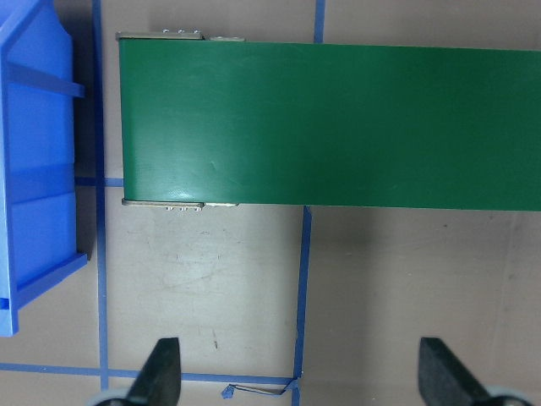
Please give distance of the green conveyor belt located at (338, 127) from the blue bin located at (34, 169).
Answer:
~28.9 centimeters
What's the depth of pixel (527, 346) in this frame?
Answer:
Roughly 47.9 centimeters from the viewpoint.
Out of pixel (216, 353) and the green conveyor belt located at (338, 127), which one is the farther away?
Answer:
Pixel (216, 353) is the farther one.
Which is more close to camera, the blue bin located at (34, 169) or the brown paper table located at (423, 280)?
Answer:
The blue bin is the nearer one.
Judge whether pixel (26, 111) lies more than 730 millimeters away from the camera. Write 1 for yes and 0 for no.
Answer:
0
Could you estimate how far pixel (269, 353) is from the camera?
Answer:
Around 48.3 centimeters.
